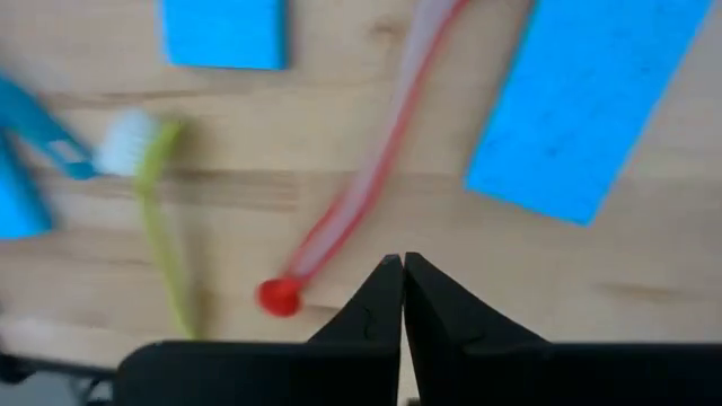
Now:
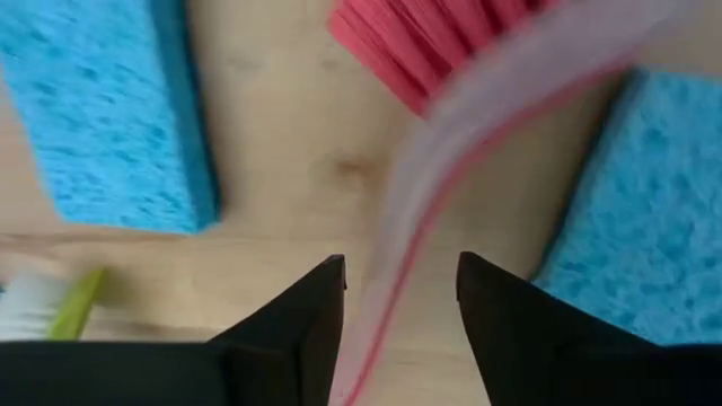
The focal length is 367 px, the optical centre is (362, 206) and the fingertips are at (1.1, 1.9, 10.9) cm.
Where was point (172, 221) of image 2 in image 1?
[260, 57]
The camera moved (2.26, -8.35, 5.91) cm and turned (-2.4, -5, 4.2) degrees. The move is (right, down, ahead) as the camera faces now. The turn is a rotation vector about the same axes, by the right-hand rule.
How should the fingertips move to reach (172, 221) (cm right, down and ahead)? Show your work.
In image 1: (260, 57)
Lens distortion: small
Without the rotation = (260, 57) rotated by (2.4, 5, -4.2) degrees = (281, 49)
Shift in y = 49 - 221 = -172 px
Pixels from centre = 49 - 206 = -157 px
Depth = (focal length · move down - pixels from centre · move ahead) / shift = (367 · (-8.35) - (-157) · 5.91) / (-172) = (-3064.45 - (-927.87)) / (-172) = -2136.58 / (-172) = 12.4 cm
Right of the camera = (x - centre x) · depth / focal length = (172 - 362) · 12.4 / 367 = -6.4 cm
Down from the camera = (y - centre y) · depth / focal length = (221 - 206) · 12.4 / 367 = 0.5 cm
Offset = (right, down, depth) - fingertips = (-6.4, 0.5, 12.4) - (1.1, 1.9, 10.9) = (-7.5, -1.4, 1.5) cm
Would the fingertips close on that exact spot? no
